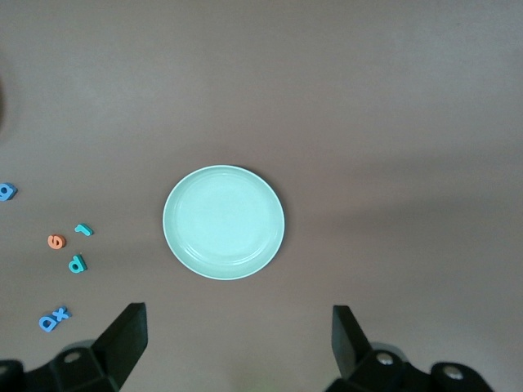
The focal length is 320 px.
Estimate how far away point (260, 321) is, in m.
0.592
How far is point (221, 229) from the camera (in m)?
0.543
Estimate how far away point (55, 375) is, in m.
0.099
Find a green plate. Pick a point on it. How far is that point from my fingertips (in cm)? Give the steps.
Where the fingertips would meet: at (242, 312), depth ~ 16.4 cm
Green plate: at (224, 221), depth ~ 53.9 cm
Ahead = object depth - fingertip depth = 53.9 - 16.4 = 37.5 cm
Right of the fingertips ~ -5.6 cm
Down from the fingertips ~ -1.8 cm
Straight-line distance = sqrt(ahead**2 + right**2 + down**2) = sqrt(37.5**2 + (-5.6)**2 + (-1.8)**2) = 38.0 cm
